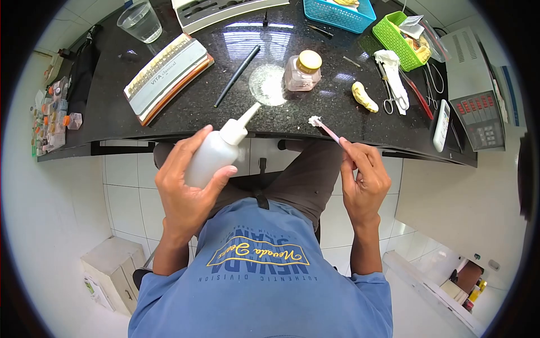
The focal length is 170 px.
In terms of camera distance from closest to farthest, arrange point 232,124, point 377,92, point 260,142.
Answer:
1. point 232,124
2. point 377,92
3. point 260,142

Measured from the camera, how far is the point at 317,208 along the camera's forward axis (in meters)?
0.524

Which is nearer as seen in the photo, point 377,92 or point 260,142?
point 377,92

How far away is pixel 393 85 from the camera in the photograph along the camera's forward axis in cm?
24.7

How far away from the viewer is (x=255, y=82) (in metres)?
0.237

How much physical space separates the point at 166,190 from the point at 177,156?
41 mm

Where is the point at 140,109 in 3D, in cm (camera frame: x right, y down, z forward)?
(-19.8, -10.4, 20.1)

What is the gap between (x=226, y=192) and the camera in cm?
61.6

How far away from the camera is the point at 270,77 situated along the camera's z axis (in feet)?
0.774

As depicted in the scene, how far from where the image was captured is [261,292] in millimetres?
178

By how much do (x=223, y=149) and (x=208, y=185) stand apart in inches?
1.84

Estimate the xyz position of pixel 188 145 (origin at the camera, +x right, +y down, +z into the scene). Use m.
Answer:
(-0.090, -0.034, 0.181)

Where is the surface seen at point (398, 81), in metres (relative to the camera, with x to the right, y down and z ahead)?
(0.273, -0.197, 0.242)

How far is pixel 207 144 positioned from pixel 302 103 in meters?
0.154

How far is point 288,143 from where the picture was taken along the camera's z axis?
2.892 feet

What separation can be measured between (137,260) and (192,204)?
1261 mm

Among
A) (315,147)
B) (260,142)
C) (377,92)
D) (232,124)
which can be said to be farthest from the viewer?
(260,142)

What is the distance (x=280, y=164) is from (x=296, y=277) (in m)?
0.847

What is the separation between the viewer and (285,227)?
14.51 inches

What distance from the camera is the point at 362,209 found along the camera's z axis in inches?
8.89

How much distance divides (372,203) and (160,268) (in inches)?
15.61

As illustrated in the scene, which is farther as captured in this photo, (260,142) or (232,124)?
(260,142)
